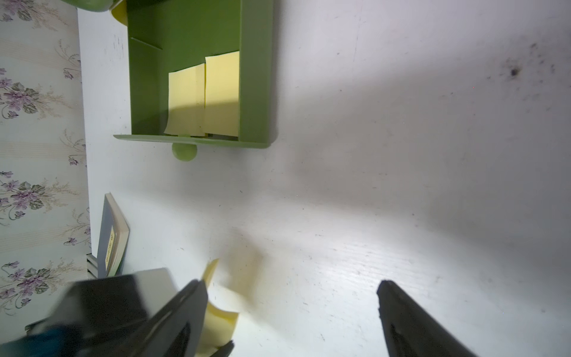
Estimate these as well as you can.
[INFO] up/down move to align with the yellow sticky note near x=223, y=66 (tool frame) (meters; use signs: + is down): -0.09
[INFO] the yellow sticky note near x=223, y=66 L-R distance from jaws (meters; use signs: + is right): -0.07
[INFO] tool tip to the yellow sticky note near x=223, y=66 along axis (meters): 0.18
